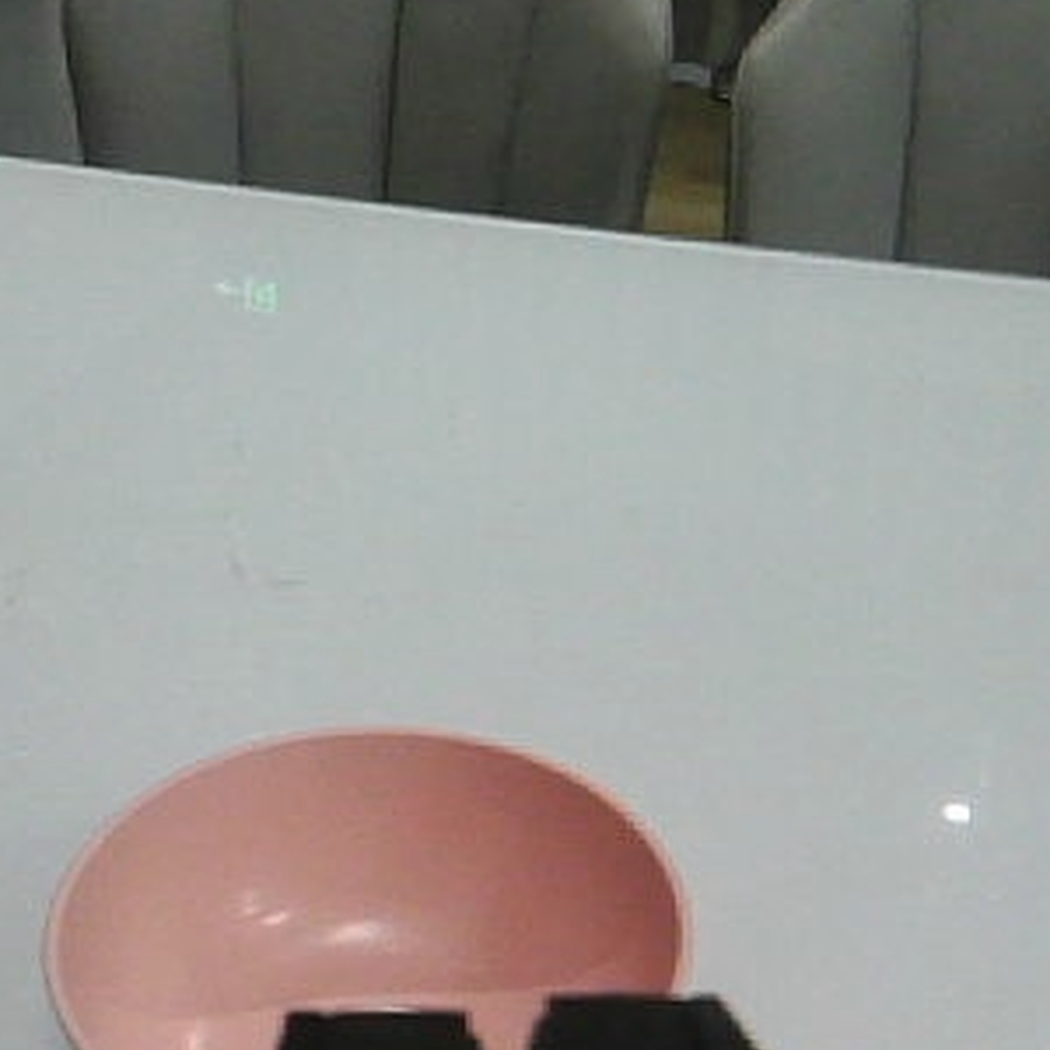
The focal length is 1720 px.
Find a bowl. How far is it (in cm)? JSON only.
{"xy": [316, 869], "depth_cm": 40.8}
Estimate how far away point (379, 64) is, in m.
1.365
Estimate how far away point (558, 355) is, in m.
0.752
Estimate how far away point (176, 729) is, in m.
0.511
